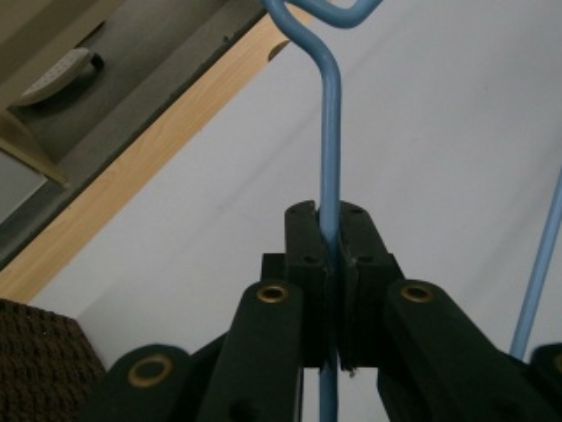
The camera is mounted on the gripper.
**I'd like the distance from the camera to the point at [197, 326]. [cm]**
The point at [197, 326] sits about 31.5 cm away.

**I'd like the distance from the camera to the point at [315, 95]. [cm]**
The point at [315, 95] sits about 38.8 cm away.

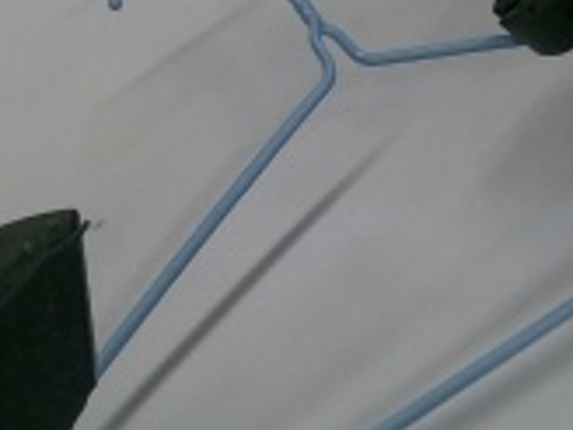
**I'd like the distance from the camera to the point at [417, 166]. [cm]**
The point at [417, 166] sits about 26.7 cm away.

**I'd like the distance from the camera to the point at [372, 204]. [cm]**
The point at [372, 204] sits about 25.9 cm away.

